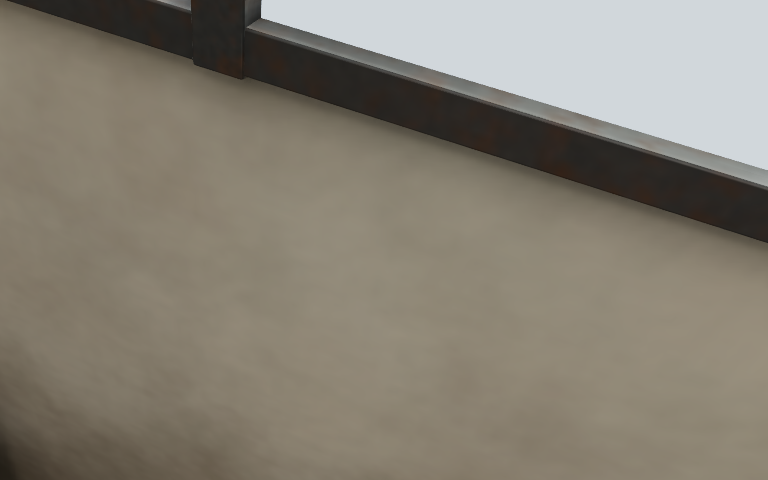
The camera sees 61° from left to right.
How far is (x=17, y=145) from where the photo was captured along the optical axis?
0.556 m

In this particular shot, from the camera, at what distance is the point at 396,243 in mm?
476

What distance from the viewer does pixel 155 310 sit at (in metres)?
0.628

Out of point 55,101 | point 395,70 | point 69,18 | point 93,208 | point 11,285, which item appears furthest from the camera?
point 11,285

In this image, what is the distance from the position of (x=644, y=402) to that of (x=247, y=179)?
34.1 centimetres

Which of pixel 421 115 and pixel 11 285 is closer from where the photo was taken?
pixel 421 115

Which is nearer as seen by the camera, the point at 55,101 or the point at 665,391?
the point at 665,391

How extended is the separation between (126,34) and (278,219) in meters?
0.167

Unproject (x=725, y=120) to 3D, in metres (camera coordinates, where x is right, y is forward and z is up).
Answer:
(0.180, 0.342, 0.063)

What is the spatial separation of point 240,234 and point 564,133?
0.920 ft

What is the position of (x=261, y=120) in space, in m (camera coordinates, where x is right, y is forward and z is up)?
(-0.086, 0.453, 0.084)

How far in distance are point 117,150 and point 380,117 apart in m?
0.248

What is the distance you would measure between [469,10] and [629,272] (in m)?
0.198

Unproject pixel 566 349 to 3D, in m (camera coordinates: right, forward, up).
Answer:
(0.135, 0.479, -0.081)

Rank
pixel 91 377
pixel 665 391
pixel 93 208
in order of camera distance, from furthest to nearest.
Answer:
pixel 91 377, pixel 93 208, pixel 665 391

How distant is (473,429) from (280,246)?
233mm

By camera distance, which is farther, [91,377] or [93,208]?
[91,377]

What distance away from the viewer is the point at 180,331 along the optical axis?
0.634m

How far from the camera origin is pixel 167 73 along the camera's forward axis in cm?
45.7

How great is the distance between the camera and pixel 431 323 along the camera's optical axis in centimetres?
51.1

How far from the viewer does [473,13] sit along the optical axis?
0.355m

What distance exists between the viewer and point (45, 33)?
474 millimetres

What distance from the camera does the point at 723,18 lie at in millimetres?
315
